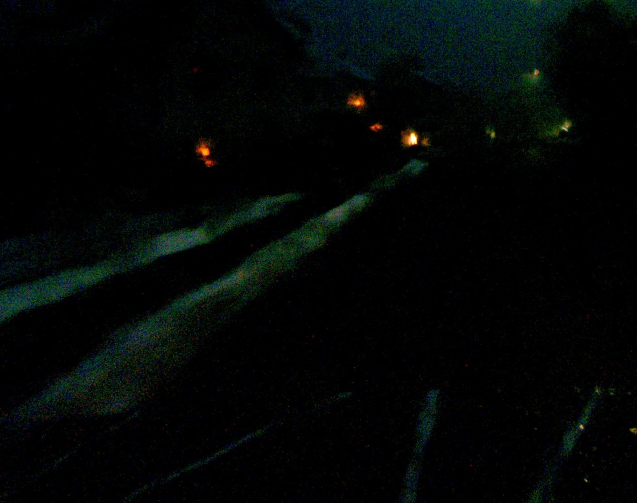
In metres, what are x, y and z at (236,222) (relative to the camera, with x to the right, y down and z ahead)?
(-1.47, -0.58, 9.91)

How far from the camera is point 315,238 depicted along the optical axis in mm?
8258

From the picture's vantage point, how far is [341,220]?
32.4 ft

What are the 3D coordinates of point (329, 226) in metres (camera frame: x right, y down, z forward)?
(0.23, -0.45, 9.17)

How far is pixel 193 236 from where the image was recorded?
875cm

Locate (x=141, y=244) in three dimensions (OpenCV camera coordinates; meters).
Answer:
(-2.52, -0.18, 8.21)

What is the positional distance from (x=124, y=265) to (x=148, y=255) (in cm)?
41

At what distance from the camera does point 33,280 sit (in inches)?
271

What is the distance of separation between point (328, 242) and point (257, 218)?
272 cm

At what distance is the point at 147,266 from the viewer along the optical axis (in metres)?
7.27

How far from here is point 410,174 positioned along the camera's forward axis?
60.8ft

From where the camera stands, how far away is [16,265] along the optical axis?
29.0 feet

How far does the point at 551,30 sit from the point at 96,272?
43504 mm

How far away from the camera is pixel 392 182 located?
15789mm

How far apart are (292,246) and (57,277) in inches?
110

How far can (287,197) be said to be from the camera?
43.0 ft
